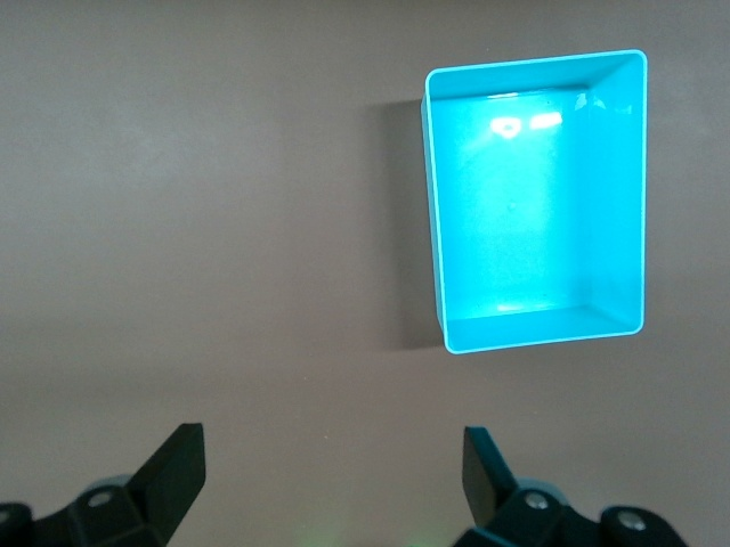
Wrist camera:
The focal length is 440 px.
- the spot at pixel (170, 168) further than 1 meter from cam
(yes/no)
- no
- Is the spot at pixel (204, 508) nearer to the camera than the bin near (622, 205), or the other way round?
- the bin near (622, 205)
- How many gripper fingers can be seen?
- There are two gripper fingers.
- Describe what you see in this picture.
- An empty, bright blue rectangular container sits on a plain grey-brown surface, toward the upper right. Two black gripper fingers reach in from the bottom edge. Light reflects off the inside of the container, and it casts a shadow to its left.
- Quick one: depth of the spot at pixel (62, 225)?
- 0.583 meters
